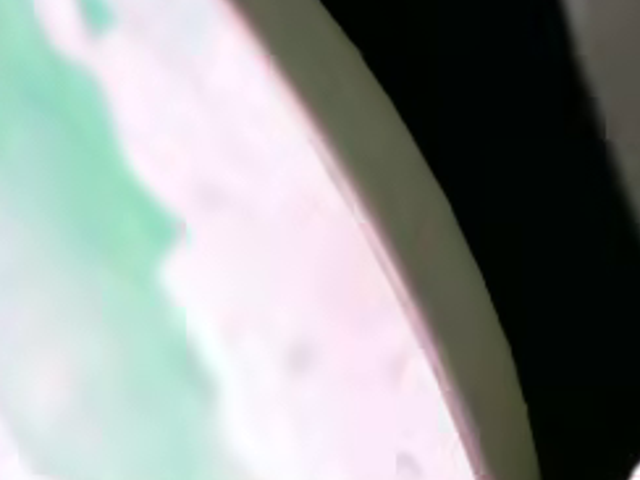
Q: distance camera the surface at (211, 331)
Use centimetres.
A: That's 13.3 cm.
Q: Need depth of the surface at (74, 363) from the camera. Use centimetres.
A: 15.7 cm, roughly.
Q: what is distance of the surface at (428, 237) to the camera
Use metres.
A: Looks like 0.090 m.
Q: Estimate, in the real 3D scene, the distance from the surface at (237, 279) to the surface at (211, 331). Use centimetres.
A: The distance is about 1.3 cm.
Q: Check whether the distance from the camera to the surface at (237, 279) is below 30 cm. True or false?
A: true
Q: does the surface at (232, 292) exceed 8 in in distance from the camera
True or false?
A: false
